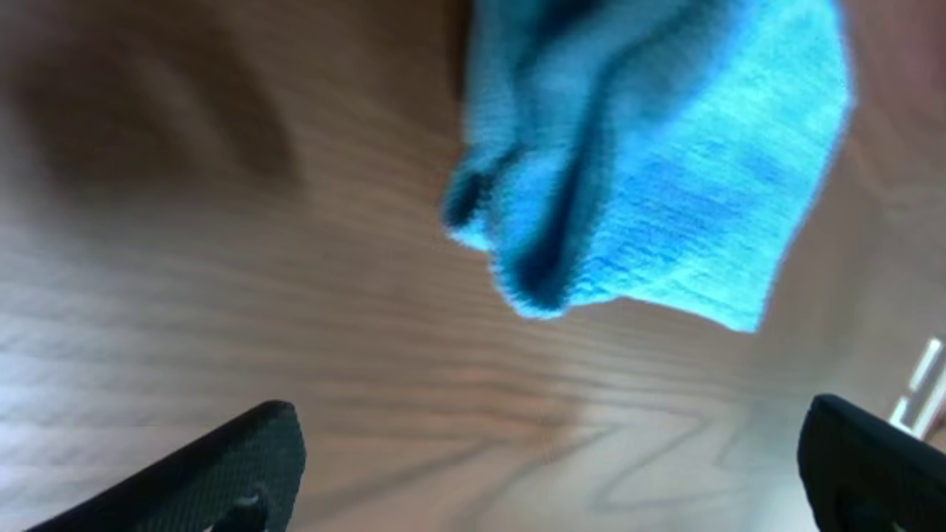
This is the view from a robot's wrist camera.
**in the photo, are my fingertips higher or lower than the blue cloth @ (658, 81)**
lower

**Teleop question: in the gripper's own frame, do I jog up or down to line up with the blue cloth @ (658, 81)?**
up

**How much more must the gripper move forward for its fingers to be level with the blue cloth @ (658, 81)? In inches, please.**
2.6 inches

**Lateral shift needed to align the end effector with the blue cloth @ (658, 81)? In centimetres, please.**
right: 3.0 centimetres

